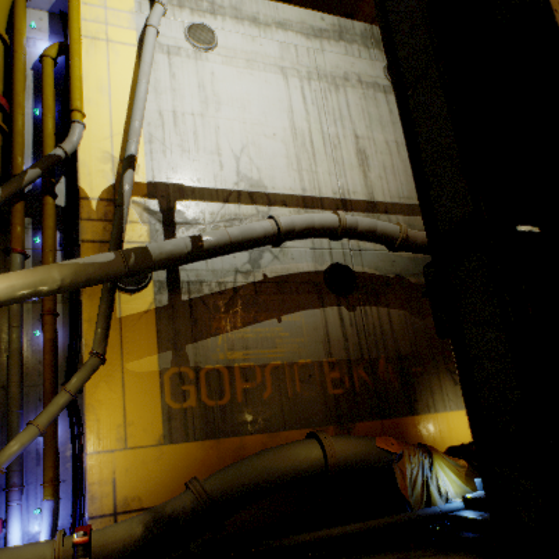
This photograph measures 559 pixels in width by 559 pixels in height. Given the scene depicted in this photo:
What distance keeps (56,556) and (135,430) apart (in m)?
2.44

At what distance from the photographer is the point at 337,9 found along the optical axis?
7.63m

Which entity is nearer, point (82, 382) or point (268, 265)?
point (82, 382)

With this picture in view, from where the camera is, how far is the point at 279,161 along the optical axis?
36.7 ft

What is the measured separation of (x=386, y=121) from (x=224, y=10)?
5.09m

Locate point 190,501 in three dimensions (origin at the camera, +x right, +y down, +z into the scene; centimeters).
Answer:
(-138, 345, 646)

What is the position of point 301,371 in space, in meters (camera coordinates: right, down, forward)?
(0.47, 1.98, 9.25)

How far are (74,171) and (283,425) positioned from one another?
271 inches

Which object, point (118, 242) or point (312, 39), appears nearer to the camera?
point (118, 242)

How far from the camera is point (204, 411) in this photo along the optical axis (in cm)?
824

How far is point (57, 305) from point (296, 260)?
5083 millimetres

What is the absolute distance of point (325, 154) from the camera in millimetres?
11784

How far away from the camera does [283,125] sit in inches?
459

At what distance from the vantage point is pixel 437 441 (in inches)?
382

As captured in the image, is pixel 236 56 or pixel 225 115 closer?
pixel 225 115

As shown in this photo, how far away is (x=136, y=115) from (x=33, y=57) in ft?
9.99

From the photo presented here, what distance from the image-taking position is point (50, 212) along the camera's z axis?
880cm

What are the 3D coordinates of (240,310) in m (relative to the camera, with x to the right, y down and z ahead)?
(-0.82, 0.69, 9.32)

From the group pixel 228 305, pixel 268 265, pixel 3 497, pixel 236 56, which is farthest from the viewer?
pixel 236 56

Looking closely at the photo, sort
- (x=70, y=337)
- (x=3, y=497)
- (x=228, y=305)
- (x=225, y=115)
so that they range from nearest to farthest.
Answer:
1. (x=3, y=497)
2. (x=70, y=337)
3. (x=228, y=305)
4. (x=225, y=115)

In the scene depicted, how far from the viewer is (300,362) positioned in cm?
932

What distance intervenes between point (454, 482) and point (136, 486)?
587 centimetres

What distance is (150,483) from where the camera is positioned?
7.42 meters
